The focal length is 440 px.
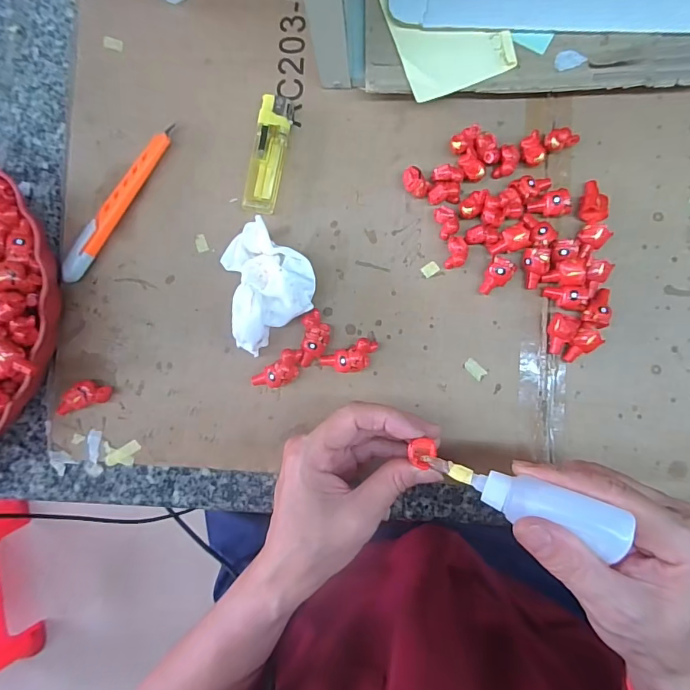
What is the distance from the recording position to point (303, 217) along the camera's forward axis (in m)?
0.310

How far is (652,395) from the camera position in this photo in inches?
11.25

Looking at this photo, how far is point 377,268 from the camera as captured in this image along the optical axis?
30.5 cm

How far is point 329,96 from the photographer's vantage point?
31.0 centimetres

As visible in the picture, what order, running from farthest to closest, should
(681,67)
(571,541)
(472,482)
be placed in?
(681,67) → (472,482) → (571,541)

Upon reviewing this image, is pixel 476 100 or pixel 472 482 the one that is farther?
pixel 476 100

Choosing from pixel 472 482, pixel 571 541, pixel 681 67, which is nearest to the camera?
pixel 571 541

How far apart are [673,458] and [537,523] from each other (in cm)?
15.5

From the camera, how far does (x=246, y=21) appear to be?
1.042 ft

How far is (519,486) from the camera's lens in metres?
0.212

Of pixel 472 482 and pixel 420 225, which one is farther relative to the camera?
pixel 420 225

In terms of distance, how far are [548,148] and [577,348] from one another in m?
0.130

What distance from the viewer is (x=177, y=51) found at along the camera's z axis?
0.320 m

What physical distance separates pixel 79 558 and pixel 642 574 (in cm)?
127.3

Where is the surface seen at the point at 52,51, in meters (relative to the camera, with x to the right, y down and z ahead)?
(-0.222, -0.223, 0.335)

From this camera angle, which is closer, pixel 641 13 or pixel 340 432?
pixel 340 432

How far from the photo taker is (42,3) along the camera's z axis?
0.337 m

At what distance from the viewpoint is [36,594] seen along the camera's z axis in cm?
103.5

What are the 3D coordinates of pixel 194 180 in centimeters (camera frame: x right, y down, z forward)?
(-10.7, -11.7, 31.4)

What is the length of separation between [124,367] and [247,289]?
0.371 ft

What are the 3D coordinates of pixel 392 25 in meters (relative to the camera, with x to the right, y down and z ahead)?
(0.031, -0.209, 0.288)

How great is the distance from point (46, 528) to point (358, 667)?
106.6 centimetres

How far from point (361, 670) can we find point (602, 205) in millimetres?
334
